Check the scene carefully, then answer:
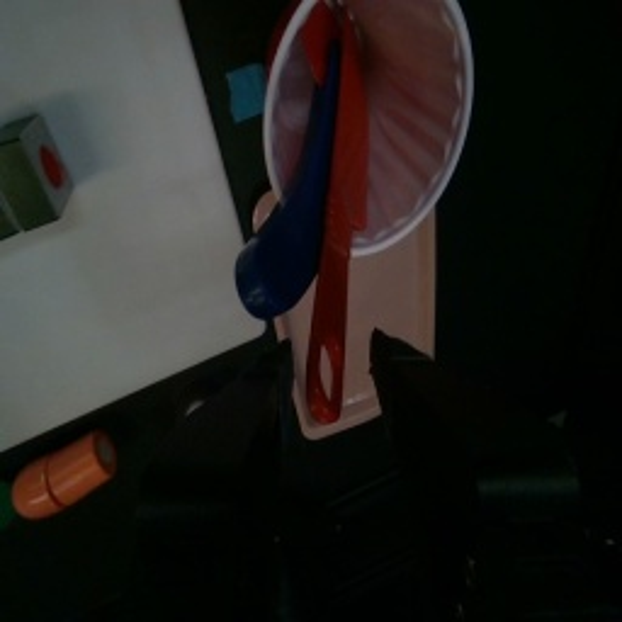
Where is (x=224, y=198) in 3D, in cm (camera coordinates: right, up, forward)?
(-6.1, 5.8, 26.0)

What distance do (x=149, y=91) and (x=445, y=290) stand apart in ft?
0.90

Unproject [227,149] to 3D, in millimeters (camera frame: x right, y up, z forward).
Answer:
(-56, 79, 246)

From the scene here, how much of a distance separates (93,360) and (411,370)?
0.26m

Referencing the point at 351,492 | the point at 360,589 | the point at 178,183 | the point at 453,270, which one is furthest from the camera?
the point at 360,589

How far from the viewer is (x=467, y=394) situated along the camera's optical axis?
9.3cm

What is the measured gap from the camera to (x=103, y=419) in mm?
307

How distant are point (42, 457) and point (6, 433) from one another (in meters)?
0.03

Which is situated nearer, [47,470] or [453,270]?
[47,470]

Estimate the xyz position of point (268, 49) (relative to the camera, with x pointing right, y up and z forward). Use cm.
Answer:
(-2.7, 11.8, 22.8)

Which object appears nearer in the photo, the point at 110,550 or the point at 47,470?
the point at 47,470

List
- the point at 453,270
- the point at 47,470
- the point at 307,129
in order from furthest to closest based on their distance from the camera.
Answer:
the point at 453,270, the point at 47,470, the point at 307,129

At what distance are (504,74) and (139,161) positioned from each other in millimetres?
263

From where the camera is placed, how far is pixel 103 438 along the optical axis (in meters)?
0.31

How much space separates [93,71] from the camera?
206mm

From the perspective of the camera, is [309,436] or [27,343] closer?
[27,343]

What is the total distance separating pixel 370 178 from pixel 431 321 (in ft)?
0.59

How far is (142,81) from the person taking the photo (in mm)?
215

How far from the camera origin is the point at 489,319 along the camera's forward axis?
1.310 ft

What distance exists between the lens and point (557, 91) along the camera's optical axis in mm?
302

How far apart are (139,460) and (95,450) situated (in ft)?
0.15

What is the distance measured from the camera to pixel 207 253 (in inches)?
10.76

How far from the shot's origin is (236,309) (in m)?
0.30
